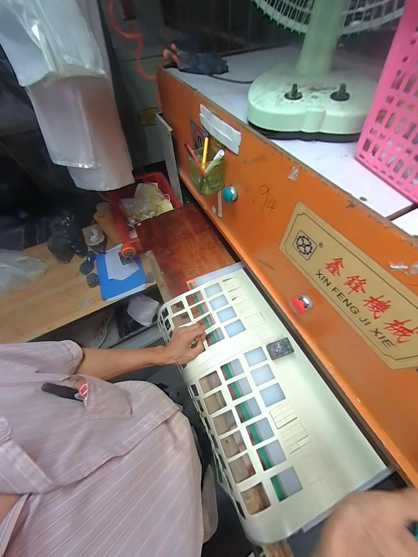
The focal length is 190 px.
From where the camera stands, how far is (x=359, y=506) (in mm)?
225

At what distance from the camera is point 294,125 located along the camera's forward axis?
31.6cm

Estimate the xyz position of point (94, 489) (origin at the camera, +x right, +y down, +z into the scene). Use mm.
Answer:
(-110, 203, 179)

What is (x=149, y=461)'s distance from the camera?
24.1cm

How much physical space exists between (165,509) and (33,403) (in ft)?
0.66

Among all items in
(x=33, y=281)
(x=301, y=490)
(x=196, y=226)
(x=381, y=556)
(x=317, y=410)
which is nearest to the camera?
(x=381, y=556)

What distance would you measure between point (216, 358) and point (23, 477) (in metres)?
0.40

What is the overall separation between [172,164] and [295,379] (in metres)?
1.17

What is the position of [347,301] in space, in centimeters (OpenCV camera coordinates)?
(22.2, 3.7, 29.9)

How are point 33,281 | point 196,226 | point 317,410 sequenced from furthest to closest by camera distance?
1. point 33,281
2. point 196,226
3. point 317,410

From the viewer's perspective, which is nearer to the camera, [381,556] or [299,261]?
[381,556]

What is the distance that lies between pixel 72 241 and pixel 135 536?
1108 millimetres

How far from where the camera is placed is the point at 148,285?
94.0cm

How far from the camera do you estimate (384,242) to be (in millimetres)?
217

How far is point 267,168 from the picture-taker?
1.111 feet

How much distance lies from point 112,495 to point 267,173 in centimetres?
48.4

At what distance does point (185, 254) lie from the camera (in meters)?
0.75

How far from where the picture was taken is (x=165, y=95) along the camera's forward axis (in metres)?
0.64

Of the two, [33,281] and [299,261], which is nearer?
[299,261]

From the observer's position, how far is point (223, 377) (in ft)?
1.58

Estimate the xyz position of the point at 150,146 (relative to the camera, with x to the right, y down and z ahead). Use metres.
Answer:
(-0.361, -0.816, 1.149)

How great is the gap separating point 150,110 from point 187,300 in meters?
1.16
